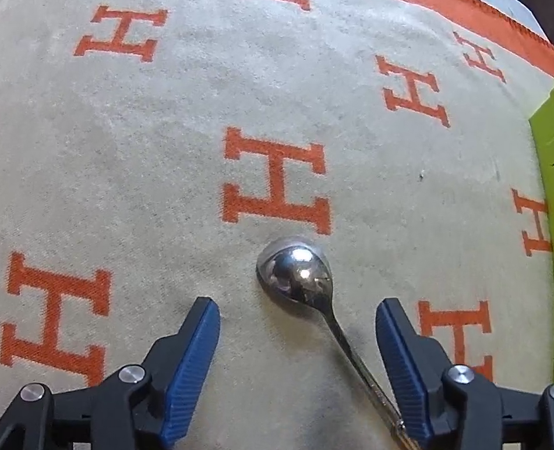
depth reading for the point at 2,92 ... 0.135 m
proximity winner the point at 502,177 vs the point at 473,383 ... the point at 473,383
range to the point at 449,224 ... 0.170 m
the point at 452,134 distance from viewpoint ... 0.194 m
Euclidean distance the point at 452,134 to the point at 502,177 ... 0.044 m
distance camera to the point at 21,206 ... 0.123 m
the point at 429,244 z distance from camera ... 0.163 m
